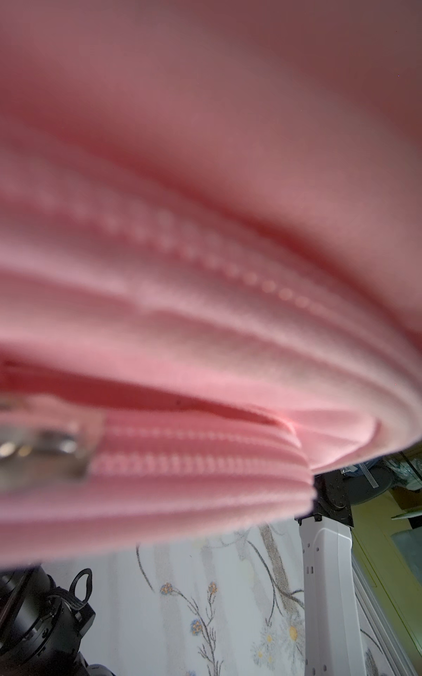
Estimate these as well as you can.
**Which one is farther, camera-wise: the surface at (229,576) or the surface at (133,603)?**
The surface at (229,576).

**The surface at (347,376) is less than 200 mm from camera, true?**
Yes.

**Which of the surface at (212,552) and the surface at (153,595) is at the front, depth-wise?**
The surface at (153,595).

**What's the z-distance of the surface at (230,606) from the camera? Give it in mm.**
594 mm.

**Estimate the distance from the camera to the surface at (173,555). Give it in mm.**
596 mm.

